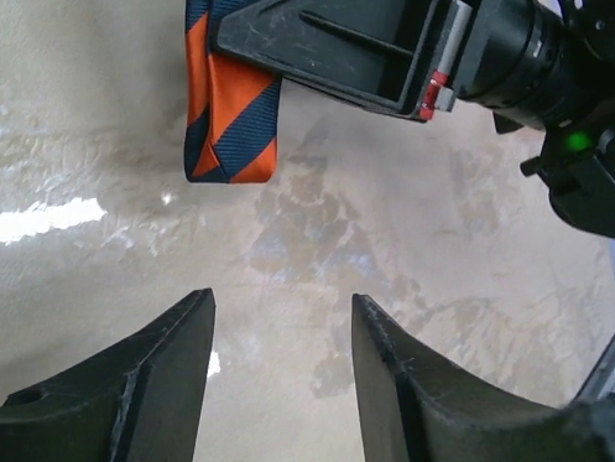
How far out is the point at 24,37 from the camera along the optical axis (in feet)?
0.641

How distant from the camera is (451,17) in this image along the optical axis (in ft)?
0.625

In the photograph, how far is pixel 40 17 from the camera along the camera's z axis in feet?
0.658

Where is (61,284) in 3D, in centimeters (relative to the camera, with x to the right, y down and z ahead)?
(-9.9, 2.1, 19.3)

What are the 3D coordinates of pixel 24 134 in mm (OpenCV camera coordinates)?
(-114, -39, 191)

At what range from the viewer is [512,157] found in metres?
0.510

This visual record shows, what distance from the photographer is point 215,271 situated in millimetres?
243

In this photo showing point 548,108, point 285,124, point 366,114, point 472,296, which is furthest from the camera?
point 472,296

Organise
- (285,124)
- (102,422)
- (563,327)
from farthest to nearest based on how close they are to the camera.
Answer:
(563,327)
(285,124)
(102,422)

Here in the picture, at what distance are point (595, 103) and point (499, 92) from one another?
63 millimetres

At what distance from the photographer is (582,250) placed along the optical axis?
0.617 m

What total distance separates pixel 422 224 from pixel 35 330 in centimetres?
27.5

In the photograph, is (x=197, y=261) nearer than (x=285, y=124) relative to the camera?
Yes

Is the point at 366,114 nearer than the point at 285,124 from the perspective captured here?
No

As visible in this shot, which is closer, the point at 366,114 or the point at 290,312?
the point at 290,312

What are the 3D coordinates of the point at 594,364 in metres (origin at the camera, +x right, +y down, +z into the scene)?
(0.354, 0.165, 0.592)

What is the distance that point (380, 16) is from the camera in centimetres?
19.7

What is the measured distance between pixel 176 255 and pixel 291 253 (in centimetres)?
7.2

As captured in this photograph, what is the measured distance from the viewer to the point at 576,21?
22.9cm

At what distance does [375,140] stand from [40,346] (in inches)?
9.80

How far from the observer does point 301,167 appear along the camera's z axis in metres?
0.294

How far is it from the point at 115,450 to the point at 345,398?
23.8 centimetres

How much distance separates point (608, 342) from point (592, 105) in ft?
1.657
